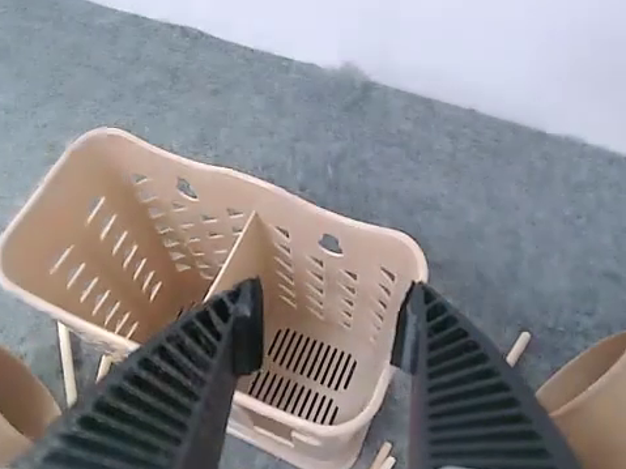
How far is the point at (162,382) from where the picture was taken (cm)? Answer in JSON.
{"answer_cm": 9.9}
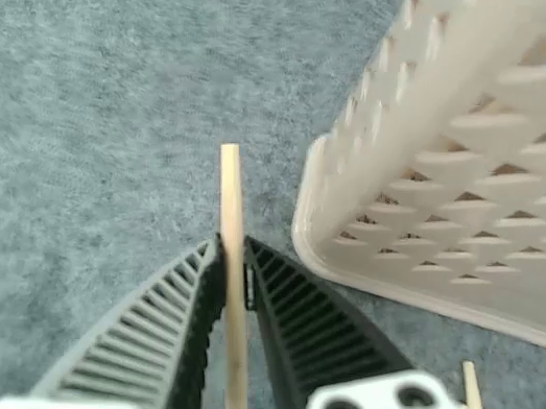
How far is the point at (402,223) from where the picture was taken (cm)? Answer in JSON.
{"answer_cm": 13.7}
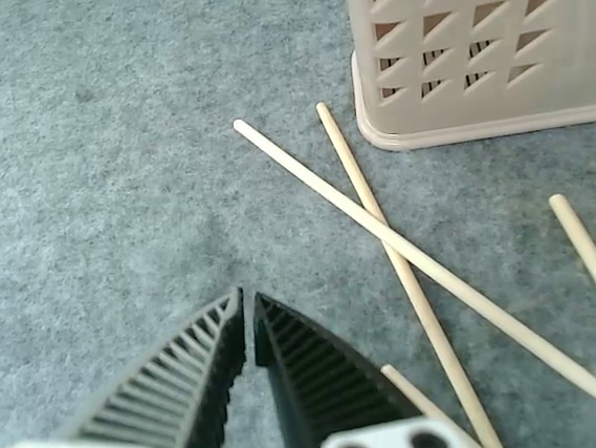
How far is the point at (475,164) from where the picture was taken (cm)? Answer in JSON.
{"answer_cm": 19.2}
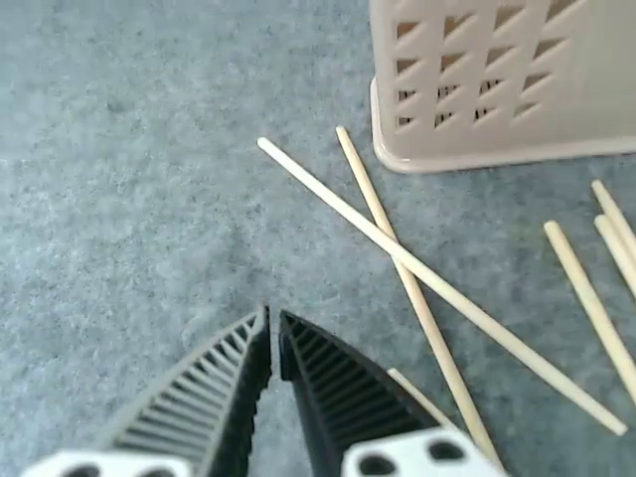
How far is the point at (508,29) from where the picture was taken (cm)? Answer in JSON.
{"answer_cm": 14.1}
